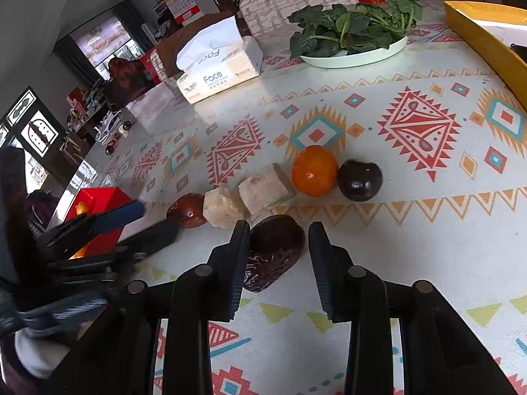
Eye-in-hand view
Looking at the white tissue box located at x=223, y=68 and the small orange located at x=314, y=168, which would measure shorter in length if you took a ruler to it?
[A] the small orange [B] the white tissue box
[A] the small orange
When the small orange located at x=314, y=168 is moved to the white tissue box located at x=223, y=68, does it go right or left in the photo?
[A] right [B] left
[B] left
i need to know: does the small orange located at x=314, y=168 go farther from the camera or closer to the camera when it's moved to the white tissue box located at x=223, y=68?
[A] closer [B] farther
[B] farther
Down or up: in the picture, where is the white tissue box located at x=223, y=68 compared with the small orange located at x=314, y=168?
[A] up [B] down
[A] up
